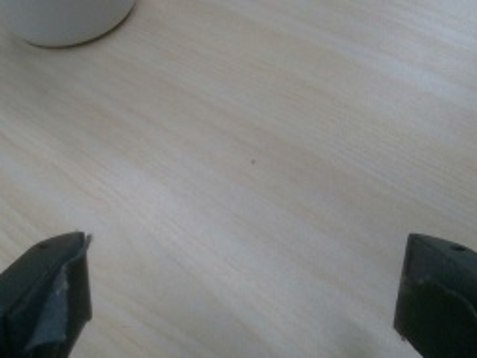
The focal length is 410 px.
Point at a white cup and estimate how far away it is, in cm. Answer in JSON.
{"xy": [51, 23], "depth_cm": 19.4}
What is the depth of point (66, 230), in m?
0.153
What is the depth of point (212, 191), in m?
0.156
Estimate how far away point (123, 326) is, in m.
0.134
